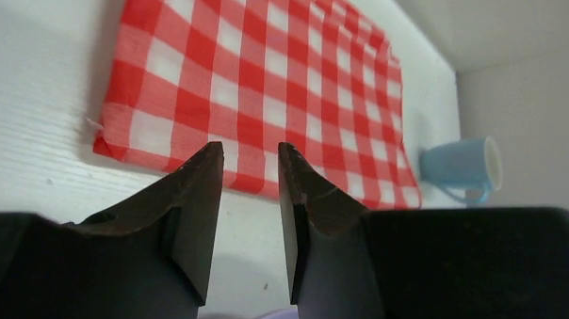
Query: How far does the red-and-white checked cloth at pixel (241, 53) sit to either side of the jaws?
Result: Left by 2.0 cm.
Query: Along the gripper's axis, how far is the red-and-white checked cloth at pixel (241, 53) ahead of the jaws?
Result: 17.8 cm.
